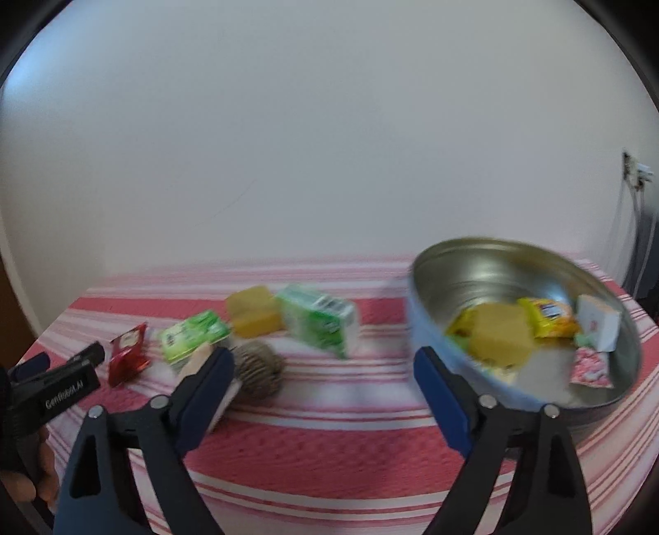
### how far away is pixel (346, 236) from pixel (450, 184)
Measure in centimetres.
17.6 cm

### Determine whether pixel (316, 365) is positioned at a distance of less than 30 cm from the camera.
yes

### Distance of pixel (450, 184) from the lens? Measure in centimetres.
32.1 cm

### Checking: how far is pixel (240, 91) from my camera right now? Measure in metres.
0.268 m

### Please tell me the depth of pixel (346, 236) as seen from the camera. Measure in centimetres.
37.4 cm

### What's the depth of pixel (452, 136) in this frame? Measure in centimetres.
28.4 cm

